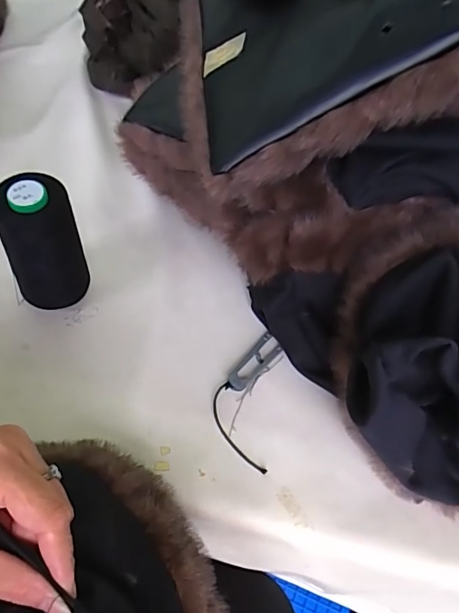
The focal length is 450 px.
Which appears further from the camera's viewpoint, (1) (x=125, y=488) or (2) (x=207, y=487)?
(2) (x=207, y=487)

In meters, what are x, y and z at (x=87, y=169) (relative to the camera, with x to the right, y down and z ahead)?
(-0.165, -0.153, 0.537)

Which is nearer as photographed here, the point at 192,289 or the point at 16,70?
the point at 192,289

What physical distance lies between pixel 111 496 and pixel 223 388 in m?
0.15

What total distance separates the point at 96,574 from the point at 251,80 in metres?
0.33

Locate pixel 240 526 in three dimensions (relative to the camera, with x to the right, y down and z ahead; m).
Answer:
(0.009, 0.171, 0.333)

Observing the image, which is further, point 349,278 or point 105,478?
point 349,278

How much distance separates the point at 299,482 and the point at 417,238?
0.20 m

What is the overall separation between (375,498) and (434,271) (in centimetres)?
17.6

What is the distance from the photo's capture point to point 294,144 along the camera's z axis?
302 mm

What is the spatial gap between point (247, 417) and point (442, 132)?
9.73 inches

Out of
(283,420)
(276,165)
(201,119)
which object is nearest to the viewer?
(276,165)

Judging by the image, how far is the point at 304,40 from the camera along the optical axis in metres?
0.34

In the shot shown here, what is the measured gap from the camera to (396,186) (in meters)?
0.36

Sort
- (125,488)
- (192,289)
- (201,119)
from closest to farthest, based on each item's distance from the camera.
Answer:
(125,488)
(201,119)
(192,289)

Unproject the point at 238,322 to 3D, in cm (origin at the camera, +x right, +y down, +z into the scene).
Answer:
(0.7, 1.8, 43.4)

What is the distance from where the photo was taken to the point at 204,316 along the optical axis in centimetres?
43.5

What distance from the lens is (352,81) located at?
0.30m

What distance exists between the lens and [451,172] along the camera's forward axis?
1.178 ft

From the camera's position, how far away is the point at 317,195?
1.233 feet

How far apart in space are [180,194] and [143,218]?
7.9 centimetres

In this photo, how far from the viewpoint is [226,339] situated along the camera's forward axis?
421 millimetres

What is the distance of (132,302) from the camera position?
43.8cm
